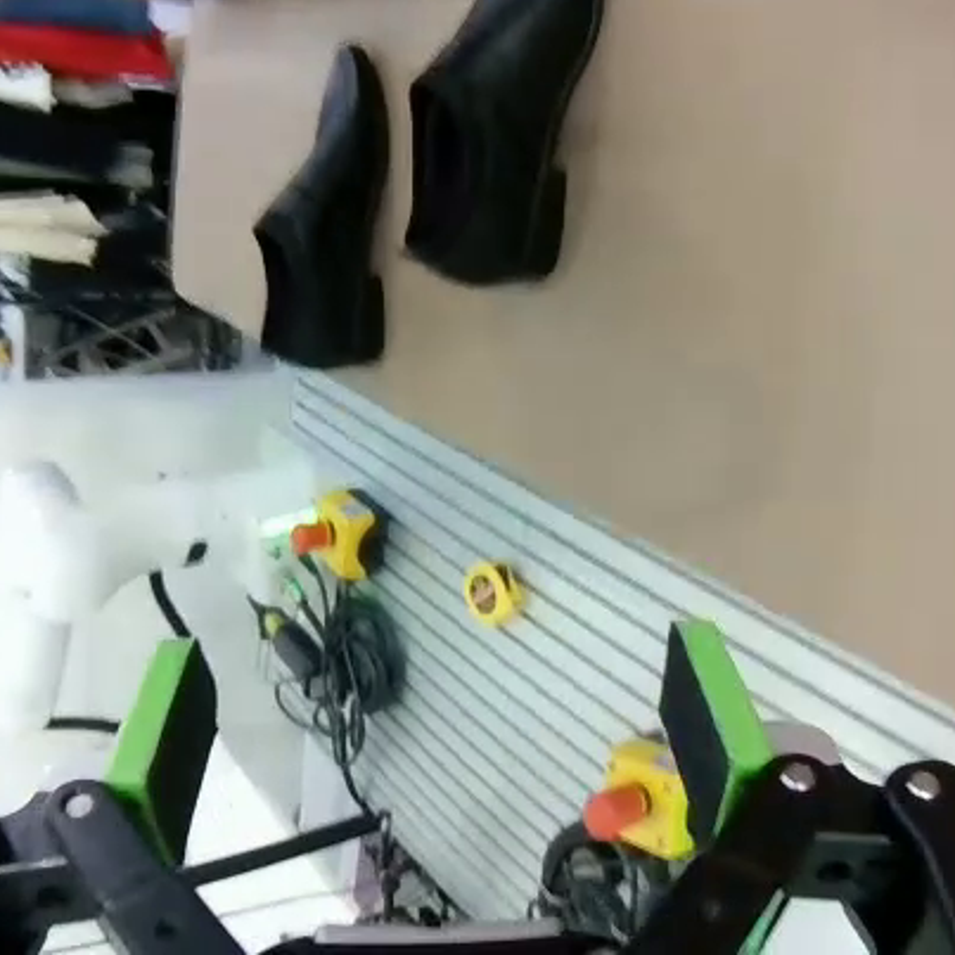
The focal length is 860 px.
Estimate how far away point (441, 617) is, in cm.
91.5
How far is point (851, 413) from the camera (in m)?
0.386
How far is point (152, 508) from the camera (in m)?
0.975
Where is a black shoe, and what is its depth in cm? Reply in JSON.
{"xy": [323, 309], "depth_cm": 68.1}
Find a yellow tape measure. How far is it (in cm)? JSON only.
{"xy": [494, 586], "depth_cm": 79.9}
